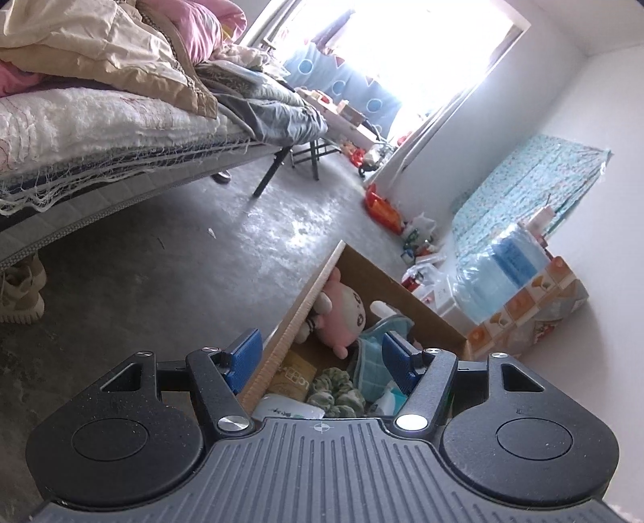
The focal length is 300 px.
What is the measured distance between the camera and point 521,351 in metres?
0.823

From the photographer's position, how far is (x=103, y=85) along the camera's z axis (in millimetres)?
287

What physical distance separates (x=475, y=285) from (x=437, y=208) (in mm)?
1559

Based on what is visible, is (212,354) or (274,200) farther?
(274,200)

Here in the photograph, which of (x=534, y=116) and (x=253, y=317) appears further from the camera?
(x=534, y=116)

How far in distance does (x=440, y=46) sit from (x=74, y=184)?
12.043 ft

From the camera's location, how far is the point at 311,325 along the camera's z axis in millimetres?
390

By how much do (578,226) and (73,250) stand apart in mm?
1878

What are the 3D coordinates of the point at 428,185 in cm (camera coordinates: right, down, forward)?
(91.0, -69.8, 245.7)

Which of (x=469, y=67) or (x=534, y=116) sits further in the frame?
(x=469, y=67)

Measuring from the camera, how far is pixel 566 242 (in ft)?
3.296

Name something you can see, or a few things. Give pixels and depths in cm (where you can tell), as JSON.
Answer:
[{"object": "plastic-wrapped pack", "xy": [507, 266], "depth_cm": 99.9}, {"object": "shoe", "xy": [19, 294]}, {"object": "low bed", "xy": [100, 113], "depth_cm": 26.2}, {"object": "plush toy", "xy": [341, 313], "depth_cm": 40.2}]

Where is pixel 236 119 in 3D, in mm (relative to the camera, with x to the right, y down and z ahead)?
(-190, -322, 589)

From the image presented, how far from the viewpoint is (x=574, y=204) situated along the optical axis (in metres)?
1.053

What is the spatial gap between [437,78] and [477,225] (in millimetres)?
2160

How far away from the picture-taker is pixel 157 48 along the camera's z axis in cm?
39.1

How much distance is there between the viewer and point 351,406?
1.094 ft

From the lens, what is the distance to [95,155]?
0.283m
